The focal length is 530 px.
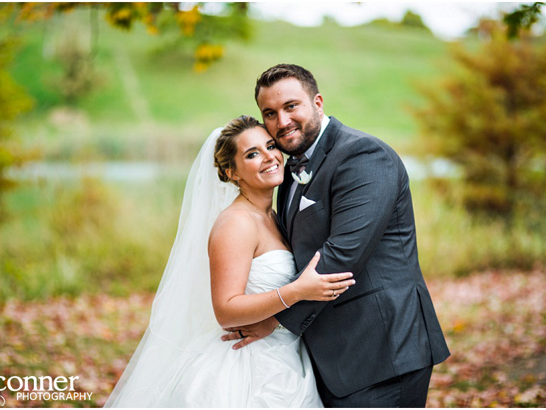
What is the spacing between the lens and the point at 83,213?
8301 mm

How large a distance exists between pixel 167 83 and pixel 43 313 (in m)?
4.69

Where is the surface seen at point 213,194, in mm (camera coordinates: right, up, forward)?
(-336, 61, 2968)

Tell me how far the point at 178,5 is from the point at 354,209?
131 inches

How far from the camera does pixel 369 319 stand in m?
2.45

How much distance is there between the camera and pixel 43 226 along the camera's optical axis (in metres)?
8.29

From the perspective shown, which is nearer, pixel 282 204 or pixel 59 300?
pixel 282 204

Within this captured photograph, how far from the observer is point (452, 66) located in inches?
352

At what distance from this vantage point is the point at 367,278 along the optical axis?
2449mm

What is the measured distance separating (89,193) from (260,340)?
6476 mm

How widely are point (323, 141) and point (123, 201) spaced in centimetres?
654

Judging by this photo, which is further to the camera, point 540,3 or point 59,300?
point 59,300

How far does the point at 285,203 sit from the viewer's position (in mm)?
2806

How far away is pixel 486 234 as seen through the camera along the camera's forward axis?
8.60m

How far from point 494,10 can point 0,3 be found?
25.2 feet

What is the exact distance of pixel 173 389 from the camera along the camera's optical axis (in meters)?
2.67

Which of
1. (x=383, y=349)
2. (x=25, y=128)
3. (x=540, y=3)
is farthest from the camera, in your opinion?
(x=25, y=128)

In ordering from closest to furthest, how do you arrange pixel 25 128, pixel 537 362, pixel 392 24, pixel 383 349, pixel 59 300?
pixel 383 349
pixel 537 362
pixel 59 300
pixel 25 128
pixel 392 24

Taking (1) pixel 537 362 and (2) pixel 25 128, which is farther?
(2) pixel 25 128

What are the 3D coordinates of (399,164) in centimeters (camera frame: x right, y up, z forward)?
(60, 19, 247)

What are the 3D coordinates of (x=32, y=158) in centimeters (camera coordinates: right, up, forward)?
(-388, 76, 852)

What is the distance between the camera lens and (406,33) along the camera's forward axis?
10.5 metres

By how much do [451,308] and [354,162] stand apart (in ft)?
18.0
